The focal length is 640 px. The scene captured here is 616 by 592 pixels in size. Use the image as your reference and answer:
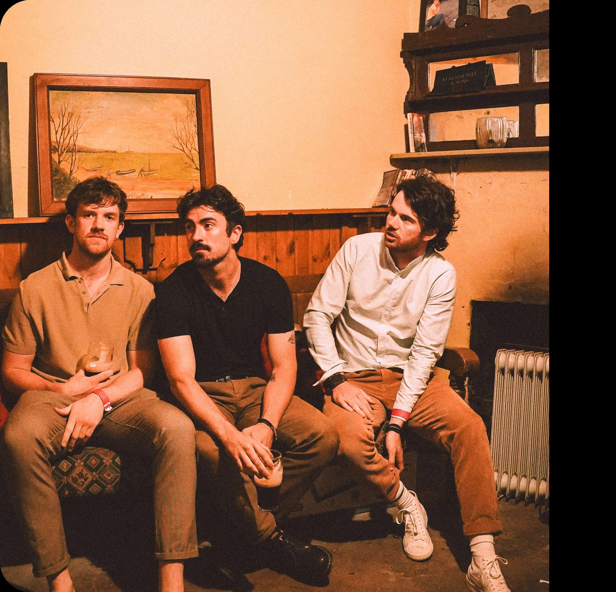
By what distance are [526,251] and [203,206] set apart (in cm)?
182

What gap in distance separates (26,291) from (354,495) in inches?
60.7

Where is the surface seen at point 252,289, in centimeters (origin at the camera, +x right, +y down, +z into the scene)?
(-22, -2, 252)

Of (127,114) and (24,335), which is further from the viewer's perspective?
(127,114)

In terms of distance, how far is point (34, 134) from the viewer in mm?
2816

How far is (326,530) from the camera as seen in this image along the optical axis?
2.68m

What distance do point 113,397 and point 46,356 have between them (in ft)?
1.06

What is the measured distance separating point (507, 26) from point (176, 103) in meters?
1.74

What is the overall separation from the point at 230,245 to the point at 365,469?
3.27ft

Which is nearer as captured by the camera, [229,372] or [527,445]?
[229,372]

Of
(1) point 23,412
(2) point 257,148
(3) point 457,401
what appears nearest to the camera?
(1) point 23,412

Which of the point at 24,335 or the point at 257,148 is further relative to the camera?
the point at 257,148

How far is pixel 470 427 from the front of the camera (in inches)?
96.4

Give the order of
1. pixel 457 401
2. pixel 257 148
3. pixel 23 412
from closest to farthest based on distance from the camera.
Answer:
pixel 23 412, pixel 457 401, pixel 257 148

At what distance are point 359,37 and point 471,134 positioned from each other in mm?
824

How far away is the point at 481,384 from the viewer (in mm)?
3543

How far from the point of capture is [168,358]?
2.33 m

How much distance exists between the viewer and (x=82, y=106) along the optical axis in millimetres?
2877

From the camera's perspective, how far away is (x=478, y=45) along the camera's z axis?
3426 millimetres

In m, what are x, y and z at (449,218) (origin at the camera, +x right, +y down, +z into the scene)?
(0.61, -0.33, 2.75)

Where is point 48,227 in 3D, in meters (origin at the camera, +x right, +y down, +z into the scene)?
(-1.17, -0.31, 2.88)

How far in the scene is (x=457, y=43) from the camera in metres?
3.44

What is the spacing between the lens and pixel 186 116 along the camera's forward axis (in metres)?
3.11
